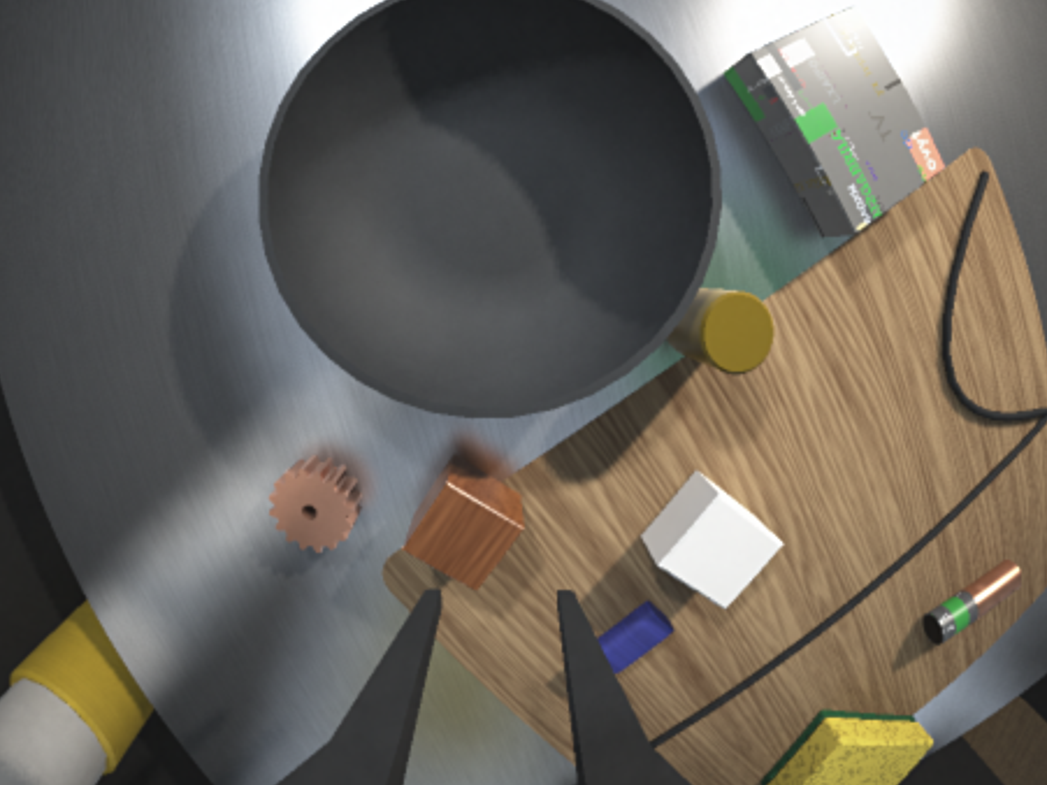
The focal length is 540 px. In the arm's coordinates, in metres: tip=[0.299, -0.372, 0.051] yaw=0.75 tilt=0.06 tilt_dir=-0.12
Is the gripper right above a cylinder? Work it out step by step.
Cylinder: at (725, 330)
Spot straight below the gripper: (497, 470)
Error right in the picture ≈ 0.065 m
Error up in the picture ≈ 0.055 m
Picture right, in the arm's axes = (cos(yaw), sin(yaw)) = (cos(0.75), sin(0.75)) = (0.732, 0.682)
Picture up, in the arm's axes = (-sin(yaw), cos(yaw)) = (-0.682, 0.732)
Move = error right × picture right + error up × picture up = 0.065 × (0.732, 0.682) + 0.055 × (-0.682, 0.732) = (0.010, 0.085) m
New position = tip + move = (0.299, -0.372) + (0.010, 0.085) = (0.309, -0.287) m
Distance to move = √(0.010² + 0.085²) = 0.086 m
Lined up (within 0.02 m)? 0.086 ≥ 0.02, so no
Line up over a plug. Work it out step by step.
Plug: at (634, 635)
Spot straight below the gripper: (497, 470)
Error right in the picture ≈ 0.055 m
Error up in the picture ≈ -0.069 m
Picture right, in the arm's axes = (cos(yaw), sin(yaw)) = (cos(0.75), sin(0.75)) = (0.732, 0.682)
Picture up, in the arm's axes = (-sin(yaw), cos(yaw)) = (-0.682, 0.732)
Move = error right × picture right + error up × picture up = 0.055 × (0.732, 0.682) + (-0.069) × (-0.682, 0.732) = (0.087, -0.013) m
New position = tip + move = (0.299, -0.372) + (0.087, -0.013) = (0.386, -0.385) m
Distance to move = √(0.087² + (-0.013)²) = 0.088 m
Lined up before the move (within 0.02 m)? 0.088 ≥ 0.02, so no
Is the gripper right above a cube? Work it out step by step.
Cube: at (465, 523)
Spot straight below the gripper: (497, 470)
Error right in the picture ≈ -0.011 m
Error up in the picture ≈ -0.007 m
Picture right, in the arm's axes = (cos(yaw), sin(yaw)) = (cos(0.75), sin(0.75)) = (0.732, 0.682)
Picture up, in the arm's axes = (-sin(yaw), cos(yaw)) = (-0.682, 0.732)
Move = error right × picture right + error up × picture up = -0.011 × (0.732, 0.682) + (-0.007) × (-0.682, 0.732) = (-0.003, -0.013) m
New position = tip + move = (0.299, -0.372) + (-0.003, -0.013) = (0.296, -0.385) m
Distance to move = √((-0.003)² + (-0.013)²) = 0.013 m
Lined up (within 0.02 m)? 0.013 < 0.02, so yes
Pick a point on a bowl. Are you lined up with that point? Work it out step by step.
Bowl: at (490, 196)
Spot straight below the gripper: (497, 470)
Error right in the picture ≈ -0.003 m
Error up in the picture ≈ 0.097 m
Picture right, in the arm's axes = (cos(yaw), sin(yaw)) = (cos(0.75), sin(0.75)) = (0.732, 0.682)
Picture up, in the arm's axes = (-sin(yaw), cos(yaw)) = (-0.682, 0.732)
Move = error right × picture right + error up × picture up = -0.003 × (0.732, 0.682) + 0.097 × (-0.682, 0.732) = (-0.068, 0.069) m
New position = tip + move = (0.299, -0.372) + (-0.068, 0.069) = (0.231, -0.303) m
Distance to move = √((-0.068)² + 0.069²) = 0.097 m
Lined up (within 0.02 m)? 0.097 ≥ 0.02, so no
